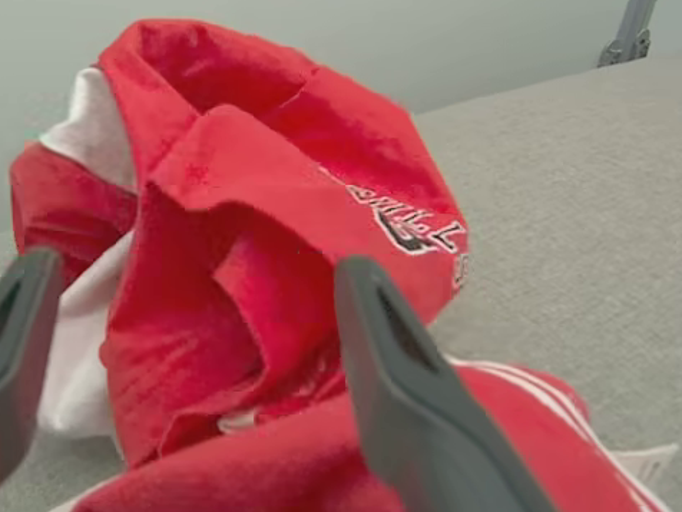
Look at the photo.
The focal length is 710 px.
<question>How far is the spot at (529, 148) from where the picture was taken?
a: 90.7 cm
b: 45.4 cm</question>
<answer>b</answer>
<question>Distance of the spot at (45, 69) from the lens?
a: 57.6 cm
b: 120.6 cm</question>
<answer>a</answer>
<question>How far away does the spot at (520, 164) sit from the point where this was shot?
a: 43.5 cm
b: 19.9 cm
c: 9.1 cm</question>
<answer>a</answer>
